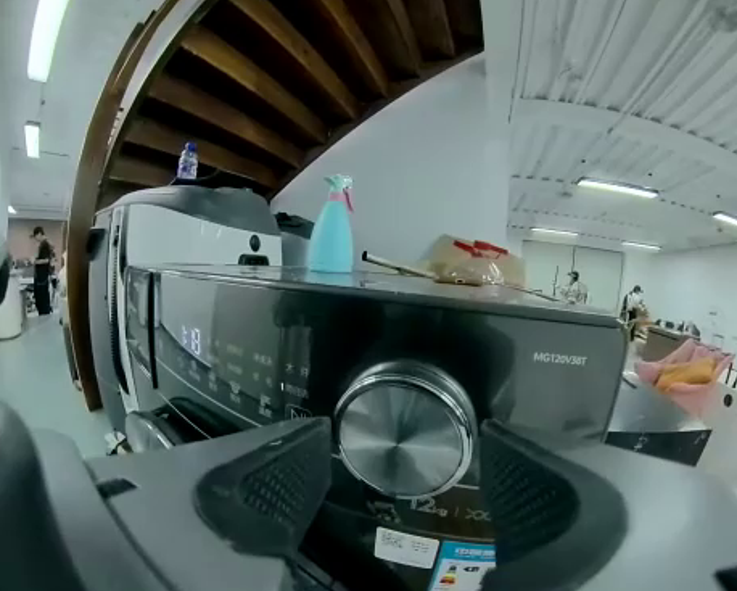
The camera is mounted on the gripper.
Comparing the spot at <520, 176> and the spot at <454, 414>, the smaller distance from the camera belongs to the spot at <454, 414>.
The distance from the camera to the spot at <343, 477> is 10.9 cm.
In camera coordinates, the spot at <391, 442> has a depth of 9.5 cm.
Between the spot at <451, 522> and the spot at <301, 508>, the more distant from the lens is the spot at <451, 522>.
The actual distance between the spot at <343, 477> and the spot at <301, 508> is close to 4.7 cm.
